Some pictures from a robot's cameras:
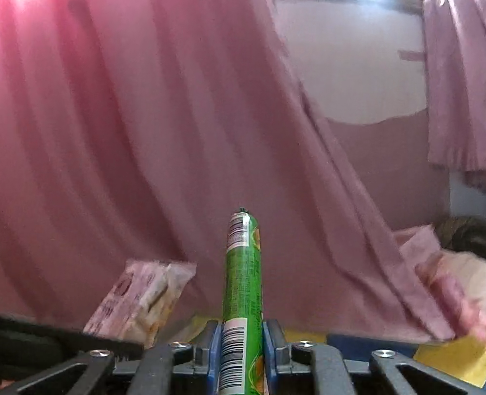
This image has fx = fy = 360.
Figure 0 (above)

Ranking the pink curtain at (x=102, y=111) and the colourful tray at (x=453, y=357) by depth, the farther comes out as the pink curtain.
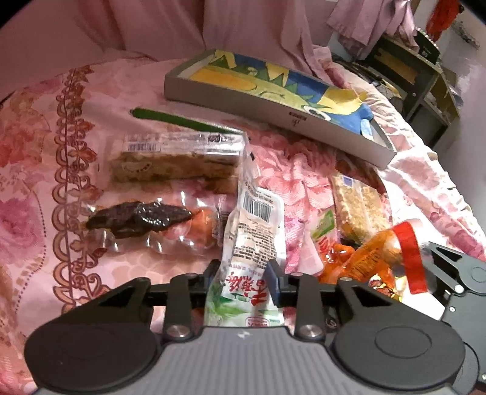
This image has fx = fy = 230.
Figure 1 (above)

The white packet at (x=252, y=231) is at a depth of 156 mm.
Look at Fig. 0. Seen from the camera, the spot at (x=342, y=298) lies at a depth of 474 mm.
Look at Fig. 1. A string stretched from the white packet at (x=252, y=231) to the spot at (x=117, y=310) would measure 107 mm.
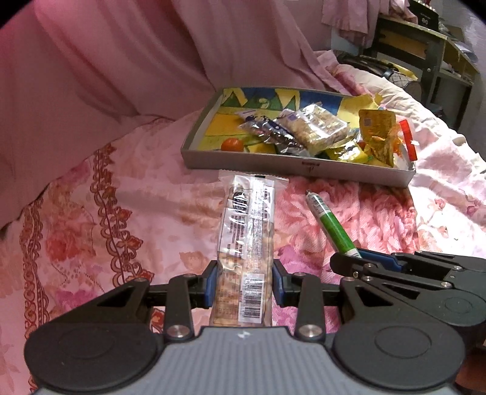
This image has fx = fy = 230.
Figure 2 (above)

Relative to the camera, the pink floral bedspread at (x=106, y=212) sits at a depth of 276 mm.
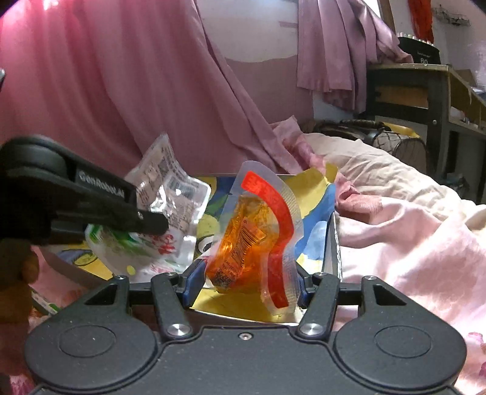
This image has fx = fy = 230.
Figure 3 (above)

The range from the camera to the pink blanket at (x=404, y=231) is 199 mm.
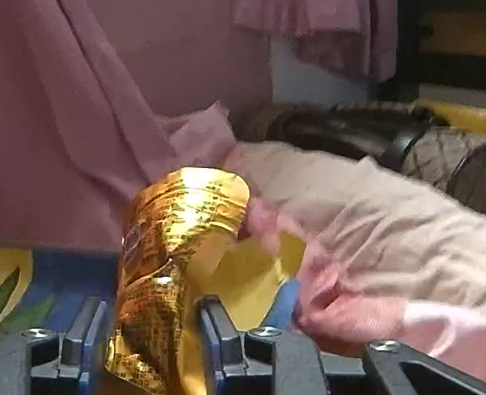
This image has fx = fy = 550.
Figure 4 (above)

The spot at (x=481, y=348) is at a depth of 243 mm.
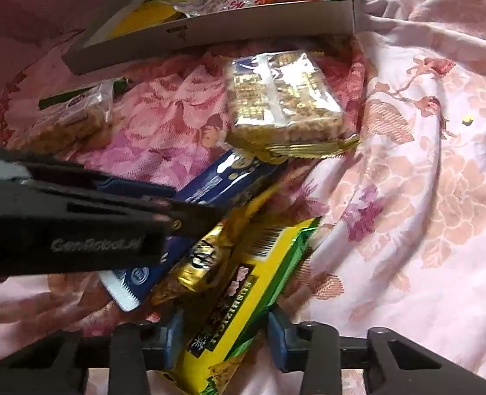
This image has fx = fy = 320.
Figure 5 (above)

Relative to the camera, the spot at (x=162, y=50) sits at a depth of 311 mm.
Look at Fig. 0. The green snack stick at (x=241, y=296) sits 139 mm from the camera.
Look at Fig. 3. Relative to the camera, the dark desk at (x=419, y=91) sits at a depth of 443 mm.
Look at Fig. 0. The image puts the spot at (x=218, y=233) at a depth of 537 mm.
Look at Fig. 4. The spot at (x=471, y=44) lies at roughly 705 mm from the camera.
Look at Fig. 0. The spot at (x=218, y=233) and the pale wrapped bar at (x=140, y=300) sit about 319 mm from each other.
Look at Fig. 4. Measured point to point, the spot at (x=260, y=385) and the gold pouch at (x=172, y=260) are 49 mm apart.
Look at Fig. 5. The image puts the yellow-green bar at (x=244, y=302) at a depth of 125 mm.
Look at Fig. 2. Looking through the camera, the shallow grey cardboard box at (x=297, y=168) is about 298 mm away.
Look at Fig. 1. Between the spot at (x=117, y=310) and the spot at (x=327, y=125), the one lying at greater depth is the spot at (x=327, y=125).
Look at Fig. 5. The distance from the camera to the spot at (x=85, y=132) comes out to 275 mm.
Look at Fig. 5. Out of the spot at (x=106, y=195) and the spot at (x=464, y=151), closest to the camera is the spot at (x=106, y=195).
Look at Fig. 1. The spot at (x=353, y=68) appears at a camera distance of 574 mm.
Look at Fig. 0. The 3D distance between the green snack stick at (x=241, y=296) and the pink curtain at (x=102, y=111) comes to 470 mm.
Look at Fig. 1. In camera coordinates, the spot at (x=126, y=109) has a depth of 224 mm.
